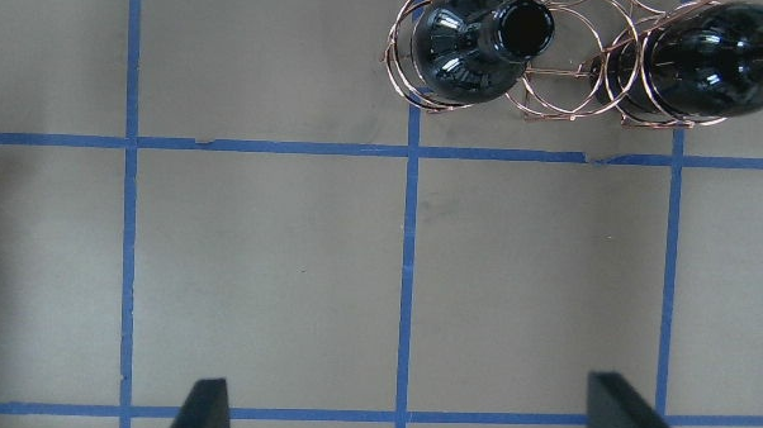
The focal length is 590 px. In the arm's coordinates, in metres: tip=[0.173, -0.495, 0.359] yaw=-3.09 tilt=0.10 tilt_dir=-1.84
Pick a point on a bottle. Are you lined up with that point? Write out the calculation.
Bottle: pixel (468, 52)
Spot straight below the gripper: (362, 239)
Error right in the image ≈ 0.055 m
Error up in the image ≈ 0.125 m
Image right, in the arm's axes = (cos(yaw), sin(yaw)) = (cos(-3.09), sin(-3.09)) = (-0.999, -0.052)
Image up, in the arm's axes = (-sin(yaw), cos(yaw)) = (0.052, -0.999)
Move = error right · image right + error up · image up = 0.055 · (-0.999, -0.052) + 0.125 · (0.052, -0.999) = (-0.048, -0.128) m
New position = tip + move = (0.173, -0.495) + (-0.048, -0.128) = (0.125, -0.623) m
Distance to move = √((-0.048)² + (-0.128)²) = 0.137 m
Lined up (within 0.02 m)? 0.137 ≥ 0.02, so no
